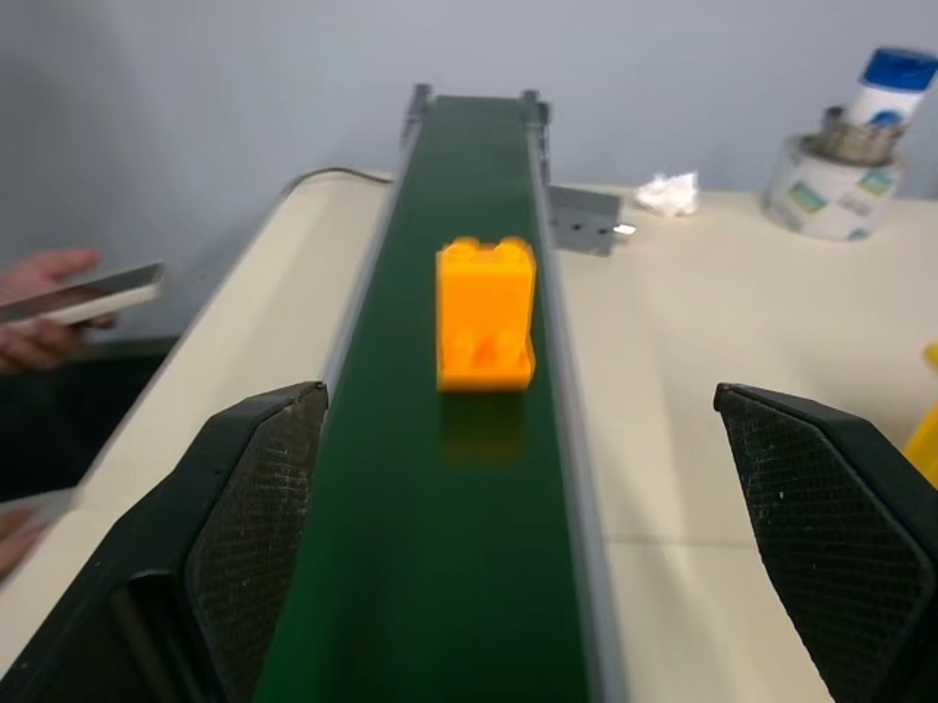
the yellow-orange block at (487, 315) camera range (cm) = 18.5
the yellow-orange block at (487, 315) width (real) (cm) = 3.1
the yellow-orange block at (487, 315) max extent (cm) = 4.8
